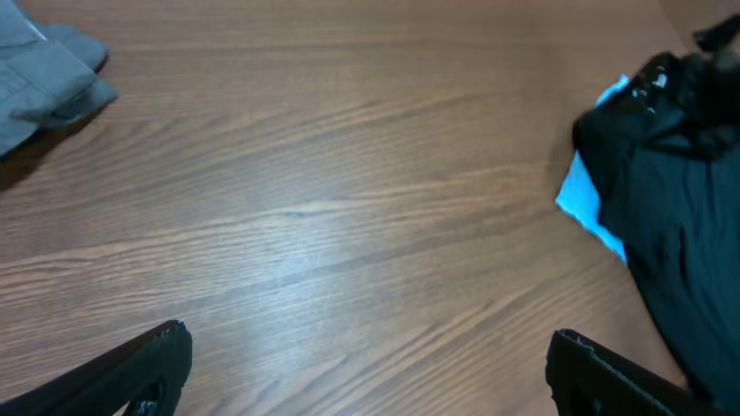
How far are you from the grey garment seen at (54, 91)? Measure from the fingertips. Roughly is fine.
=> roughly 36 cm
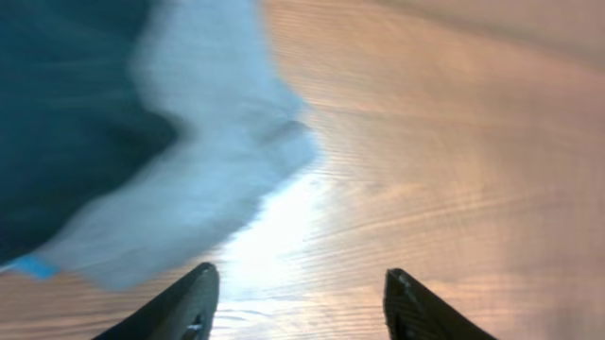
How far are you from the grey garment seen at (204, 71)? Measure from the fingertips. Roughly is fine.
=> roughly 18 cm
